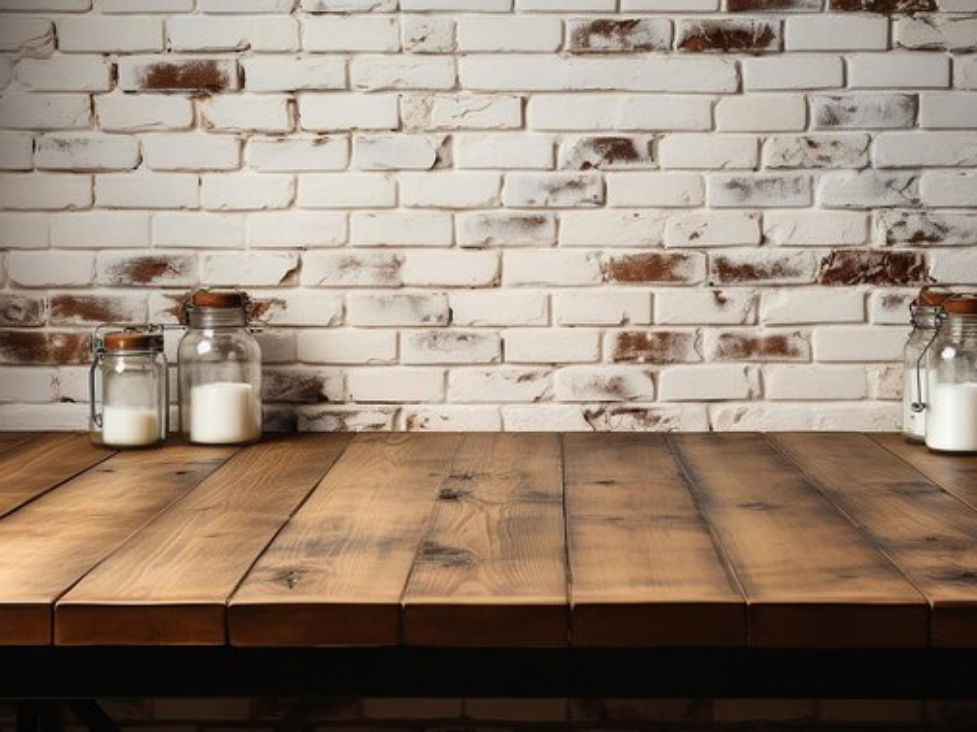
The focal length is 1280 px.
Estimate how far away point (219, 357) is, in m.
2.223
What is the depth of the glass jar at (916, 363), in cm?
223.0
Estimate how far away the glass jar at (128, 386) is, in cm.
218.6
